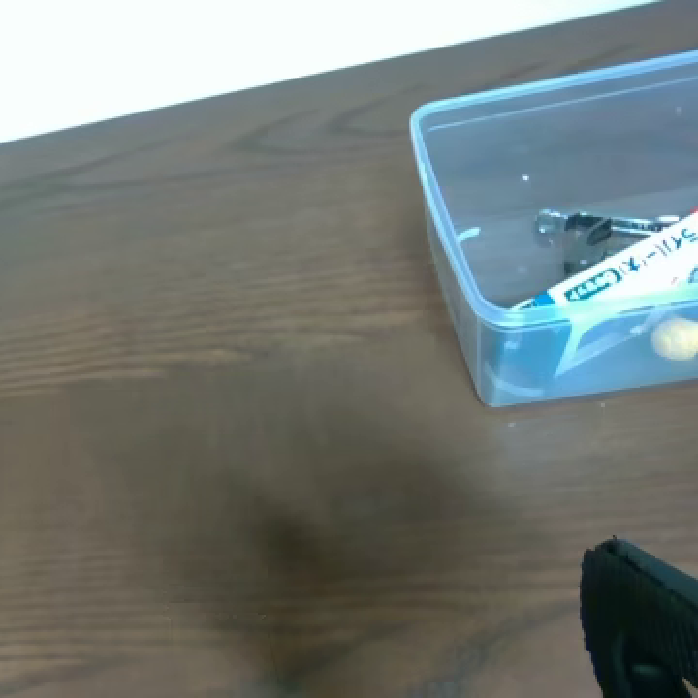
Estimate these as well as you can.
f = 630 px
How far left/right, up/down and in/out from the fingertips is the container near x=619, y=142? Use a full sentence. Expressed in the hand's own frame, the displacement to the container is 24 cm to the right, 1 cm up and 37 cm forward.
